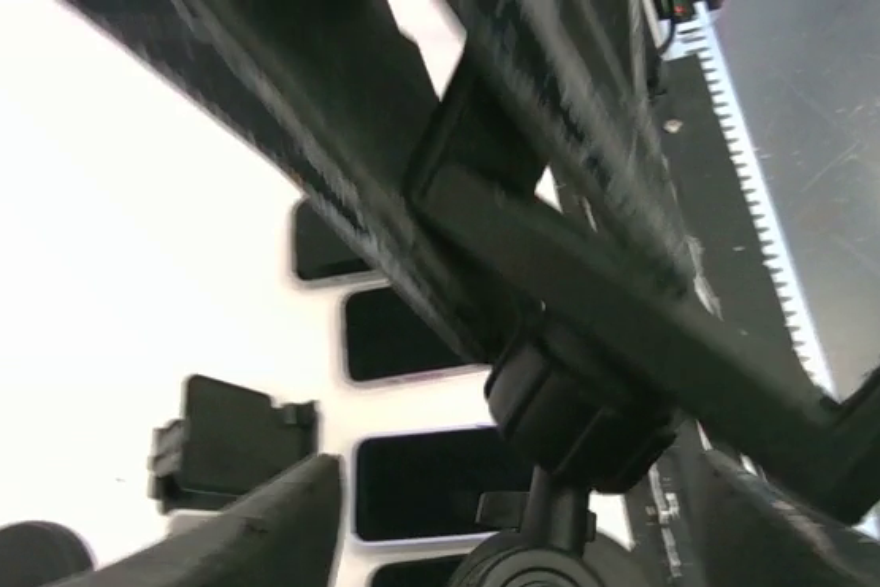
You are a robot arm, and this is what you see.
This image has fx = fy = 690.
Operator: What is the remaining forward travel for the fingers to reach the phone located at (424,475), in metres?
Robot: 0.162
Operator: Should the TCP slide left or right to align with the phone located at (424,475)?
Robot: left
